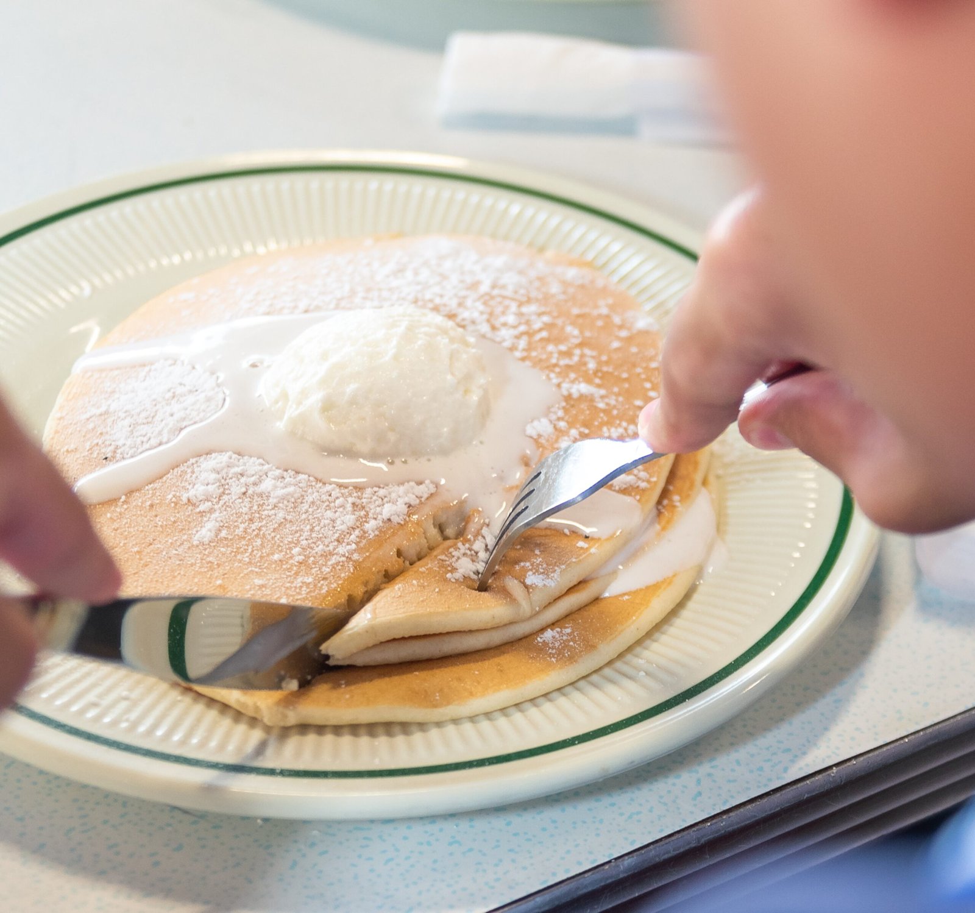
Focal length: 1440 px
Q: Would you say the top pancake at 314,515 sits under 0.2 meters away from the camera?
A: No
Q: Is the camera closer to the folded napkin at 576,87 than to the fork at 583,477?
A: No
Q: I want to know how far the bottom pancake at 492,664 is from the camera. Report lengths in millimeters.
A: 311 millimeters
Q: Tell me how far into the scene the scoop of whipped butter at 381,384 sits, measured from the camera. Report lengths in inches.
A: 13.3 inches
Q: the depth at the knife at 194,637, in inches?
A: 11.1 inches
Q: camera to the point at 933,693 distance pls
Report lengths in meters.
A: 0.322 meters
